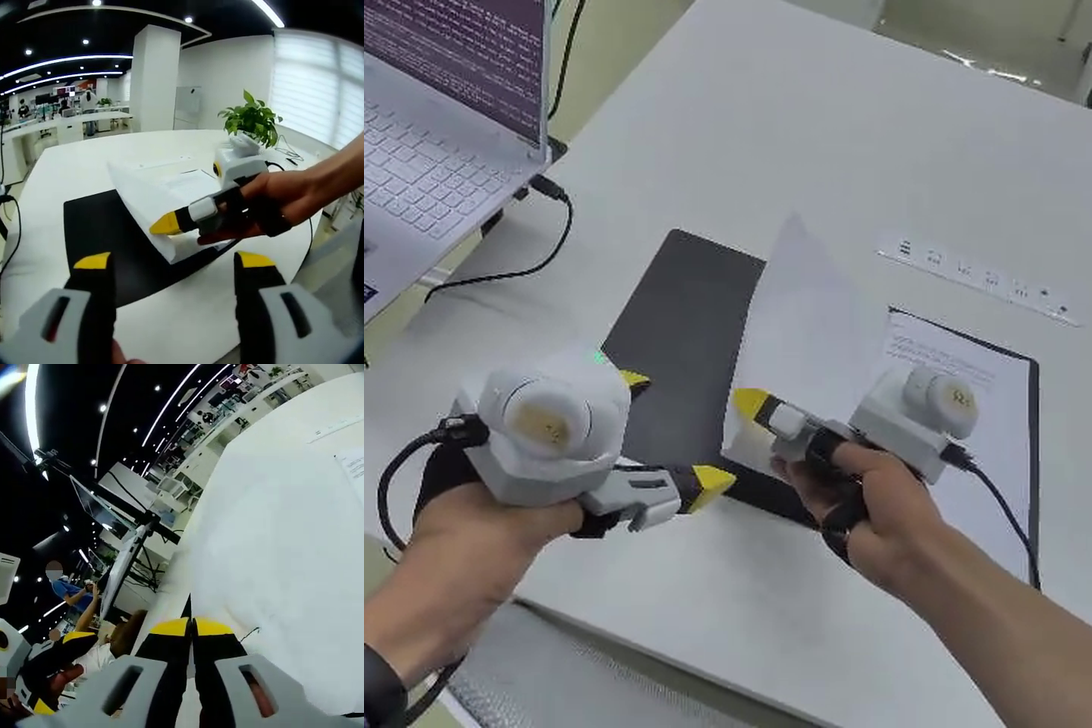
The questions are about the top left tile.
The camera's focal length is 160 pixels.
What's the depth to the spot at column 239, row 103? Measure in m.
2.490 metres.
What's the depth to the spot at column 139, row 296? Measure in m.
0.195 metres.
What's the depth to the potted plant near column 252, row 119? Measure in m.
0.845 metres.
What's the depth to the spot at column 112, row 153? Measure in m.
0.705 metres.
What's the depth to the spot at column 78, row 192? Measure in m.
0.404 metres.
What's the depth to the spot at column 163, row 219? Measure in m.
0.206 metres.
